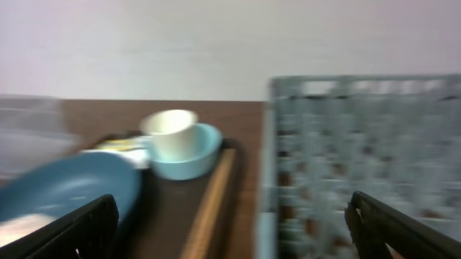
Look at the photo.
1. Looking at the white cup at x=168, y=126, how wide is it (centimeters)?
Probably around 7.3 centimeters.
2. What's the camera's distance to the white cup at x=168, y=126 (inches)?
It's about 14.8 inches away.
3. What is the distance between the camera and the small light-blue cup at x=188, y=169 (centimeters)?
It's roughly 34.9 centimeters from the lens.
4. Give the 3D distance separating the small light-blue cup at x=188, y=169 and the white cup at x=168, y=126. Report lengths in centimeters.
It's about 7.8 centimeters.
